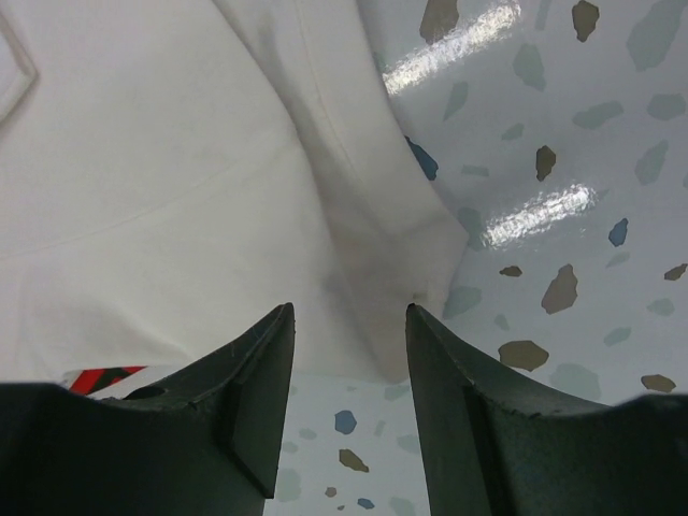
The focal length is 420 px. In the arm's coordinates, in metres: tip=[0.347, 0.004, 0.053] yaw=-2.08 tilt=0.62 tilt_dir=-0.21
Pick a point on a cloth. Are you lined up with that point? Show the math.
Cloth: pixel (163, 192)
Where the gripper would land if it went straight down: (370, 275)
Error right in the image: about -0.097 m
Error up in the image: about 0.036 m
Image right, in the arm's axes = (cos(yaw), sin(yaw)) = (cos(-2.08), sin(-2.08)) = (-0.487, -0.873)
Image up, in the arm's axes = (-sin(yaw), cos(yaw)) = (0.873, -0.487)
Move = error right * image right + error up * image up = -0.097 * (-0.487, -0.873) + 0.036 * (0.873, -0.487) = (0.079, 0.067) m
Goal = tip + move = (0.347, 0.004) + (0.079, 0.067) = (0.426, 0.071) m
Length of the move = sqrt(0.079^2 + 0.067^2) = 0.104 m
Lined up (within 0.02 m)? 0.104 >= 0.02, so no
